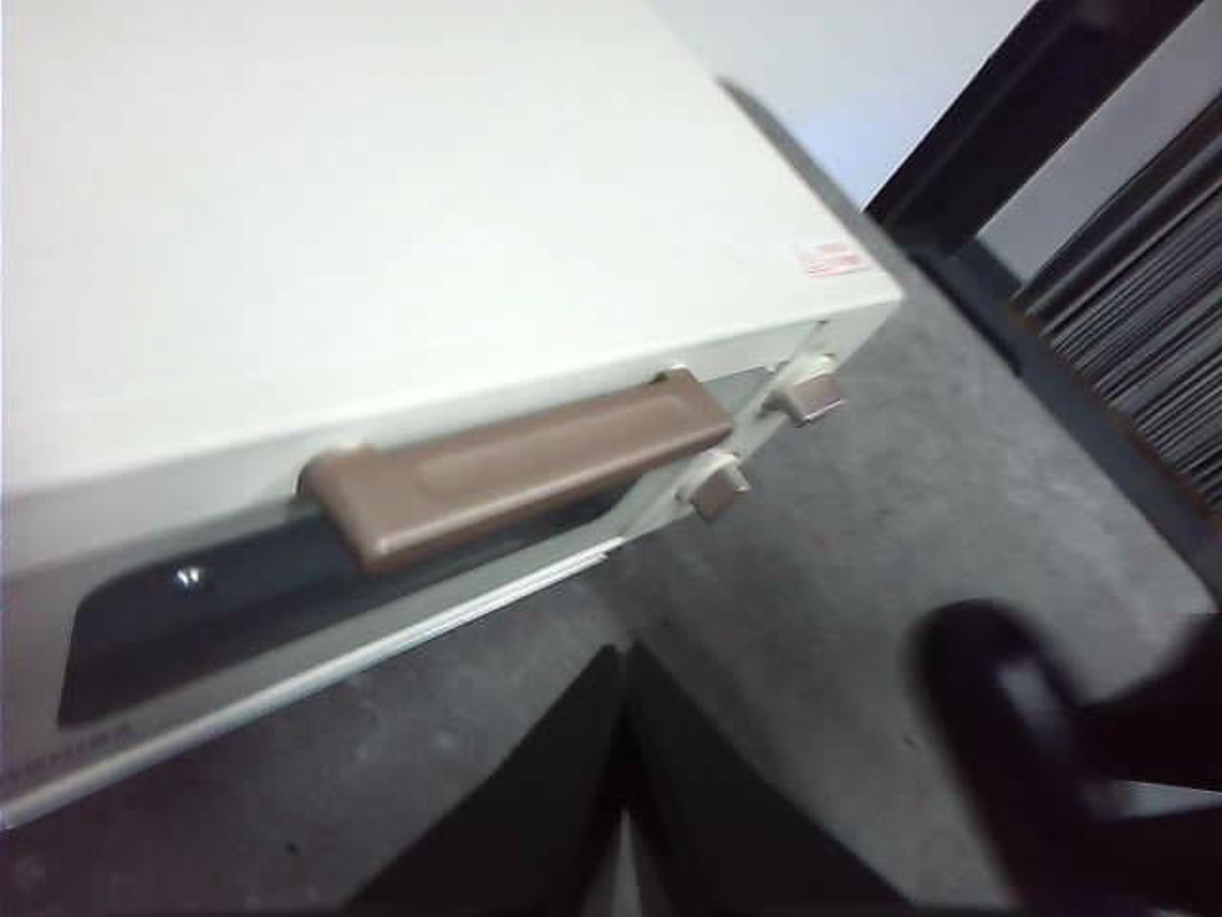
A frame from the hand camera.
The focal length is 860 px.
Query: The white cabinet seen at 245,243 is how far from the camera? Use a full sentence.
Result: From where the picture was taken, the white cabinet seen at 245,243 is about 205 mm away.
